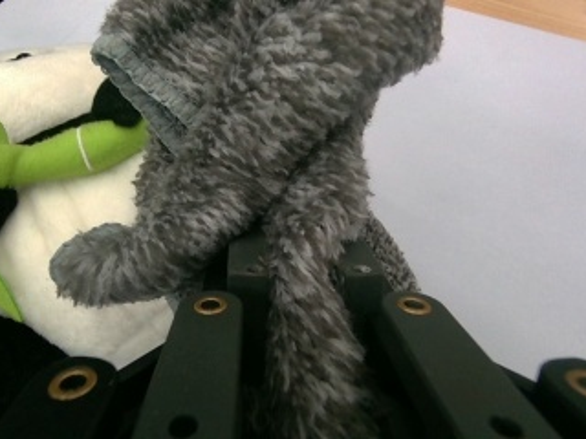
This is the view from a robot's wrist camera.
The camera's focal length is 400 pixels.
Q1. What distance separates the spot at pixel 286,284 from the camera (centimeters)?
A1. Depth: 7.8 centimeters.

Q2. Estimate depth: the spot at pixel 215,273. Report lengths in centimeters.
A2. About 9.0 centimeters from the camera.

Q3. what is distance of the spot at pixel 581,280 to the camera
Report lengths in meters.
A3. Close to 0.202 meters.

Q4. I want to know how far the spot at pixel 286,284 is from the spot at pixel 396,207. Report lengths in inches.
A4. About 6.7 inches apart.

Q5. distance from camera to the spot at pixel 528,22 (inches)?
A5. I'd say 12.0 inches.

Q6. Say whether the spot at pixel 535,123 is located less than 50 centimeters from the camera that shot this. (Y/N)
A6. Y.

